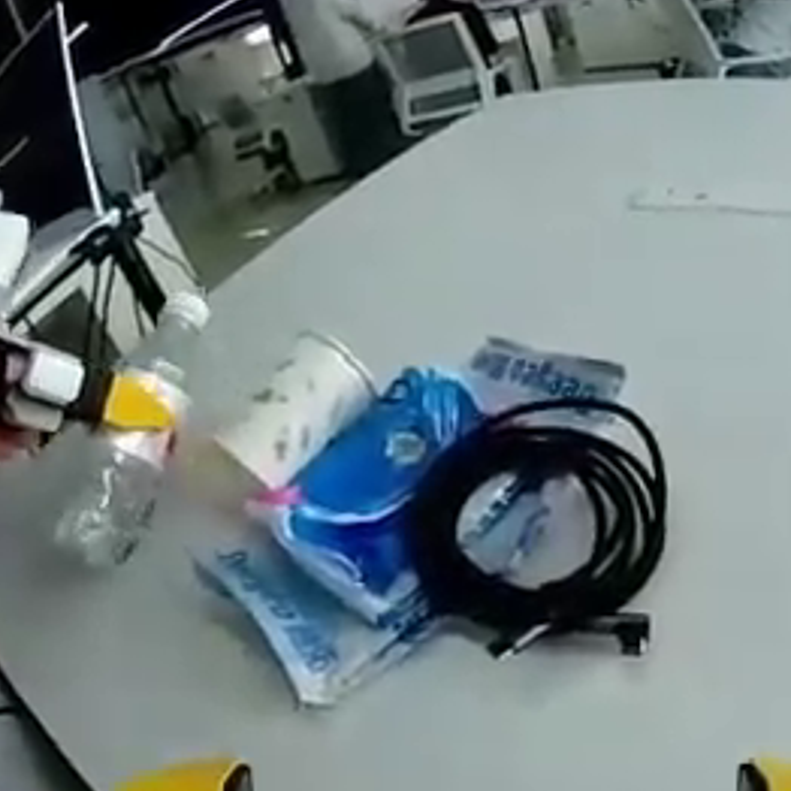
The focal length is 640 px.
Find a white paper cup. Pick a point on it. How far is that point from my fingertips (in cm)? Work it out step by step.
Where the fingertips would meet: at (529, 744), depth ≈ 12.8 cm
White paper cup: at (321, 384), depth ≈ 32.5 cm
Ahead = object depth - fingertip depth = 32.5 - 12.8 = 19.7 cm
Right of the fingertips ≈ -9.3 cm
Down from the fingertips ≈ -10.8 cm
Straight-line distance = √(ahead² + right² + down²) = √(19.7² + (-9.3)² + (-10.8)²) = 24.3 cm
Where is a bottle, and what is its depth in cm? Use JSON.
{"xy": [101, 526], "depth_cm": 33.1}
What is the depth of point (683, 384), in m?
0.324
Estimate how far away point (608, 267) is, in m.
0.438
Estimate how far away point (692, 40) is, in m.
1.788
